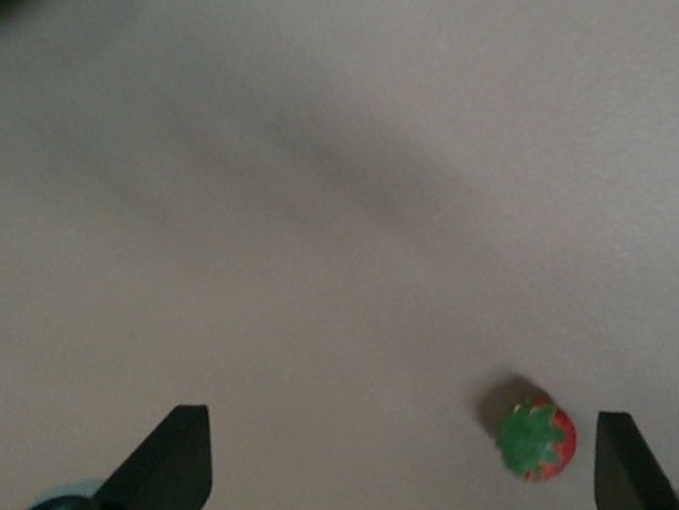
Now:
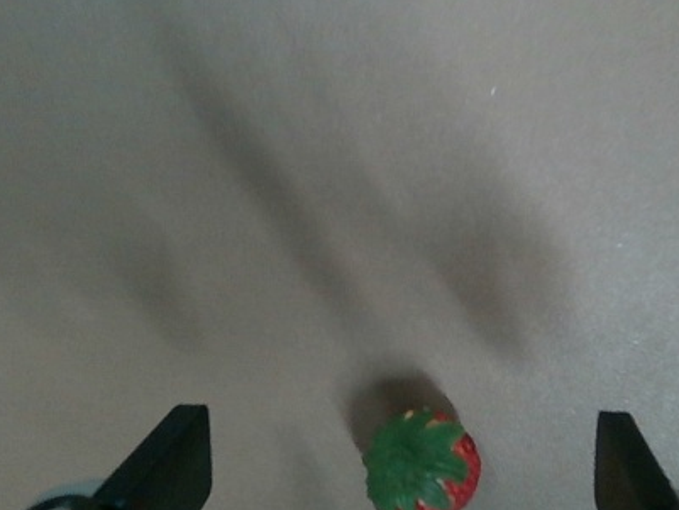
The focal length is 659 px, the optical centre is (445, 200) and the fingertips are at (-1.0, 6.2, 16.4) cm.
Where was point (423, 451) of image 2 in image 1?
[532, 429]
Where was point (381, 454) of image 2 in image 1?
[507, 438]
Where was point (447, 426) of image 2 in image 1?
[544, 408]
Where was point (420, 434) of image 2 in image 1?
[527, 419]
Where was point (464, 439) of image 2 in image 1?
[558, 414]
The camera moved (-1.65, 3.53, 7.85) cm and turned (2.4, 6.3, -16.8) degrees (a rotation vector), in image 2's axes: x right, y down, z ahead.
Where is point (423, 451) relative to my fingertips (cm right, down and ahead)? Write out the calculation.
Match in image 1: (532, 429)
Lens distortion: small
With the camera's turn undone = (532, 429) rotated by (-2.4, -6.3, 16.8) degrees = (386, 464)
Parallax in x = 386 - 423 = -37 px
Pixels from centre = 386 - 445 = -59 px
Depth = (focal length × move right - pixels from centre × move ahead) / parallax = (659 × (-1.65) - (-59) × 7.85) / (-37) = (-1087.35 - (-463.15)) / (-37) = -624.2 / (-37) = 16.9 cm
Right of the camera = (x - centre x) × depth / focal length = (423 - 445) × 16.9 / 659 = -0.6 cm
Down from the camera = (y - centre y) × depth / focal length = (451 - 200) × 16.9 / 659 = 6.4 cm
From the fingertips = (right, down, depth) - fingertips = (-0.6, 6.4, 16.9) - (-1.0, 6.2, 16.4) = (0.4, 0.2, 0.5) cm
Would the fingertips close on that exact spot? yes
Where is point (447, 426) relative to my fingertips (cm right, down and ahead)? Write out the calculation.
Match in image 1: (544, 408)
Lens distortion: small
With the camera's turn undone = (544, 408) rotated by (-2.4, -6.3, 16.8) degrees = (404, 447)
Parallax in x = 404 - 447 = -43 px
Pixels from centre = 404 - 445 = -41 px
Depth = (focal length × move right - pixels from centre × move ahead) / parallax = (659 × (-1.65) - (-41) × 7.85) / (-43) = (-1087.35 - (-321.85)) / (-43) = -765.5 / (-43) = 17.8 cm
Right of the camera = (x - centre x) × depth / focal length = (447 - 445) × 17.8 / 659 = 0.1 cm
Down from the camera = (y - centre y) × depth / focal length = (426 - 200) × 17.8 / 659 = 6.1 cm
From the fingertips = (right, down, depth) - fingertips = (0.1, 6.1, 17.8) - (-1.0, 6.2, 16.4) = (1.1, -0.1, 1.4) cm
Would the fingertips close on that exact spot? maybe
